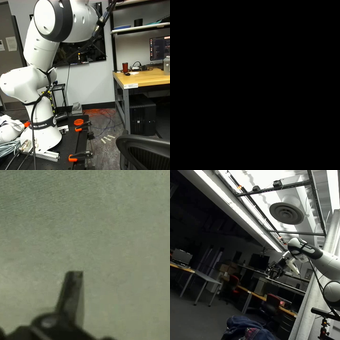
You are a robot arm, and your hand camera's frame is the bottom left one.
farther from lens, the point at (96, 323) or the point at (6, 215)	the point at (96, 323)
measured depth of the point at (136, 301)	242 centimetres
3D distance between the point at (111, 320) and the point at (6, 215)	112 centimetres
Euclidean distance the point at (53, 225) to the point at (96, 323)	94 centimetres
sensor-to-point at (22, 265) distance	205 centimetres
